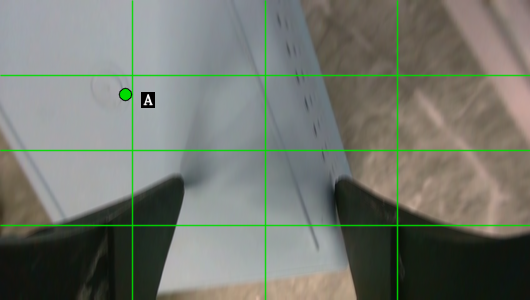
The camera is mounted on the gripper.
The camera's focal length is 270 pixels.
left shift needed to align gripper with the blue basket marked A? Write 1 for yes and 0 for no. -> 1
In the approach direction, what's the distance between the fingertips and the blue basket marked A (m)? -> 0.03 meters.
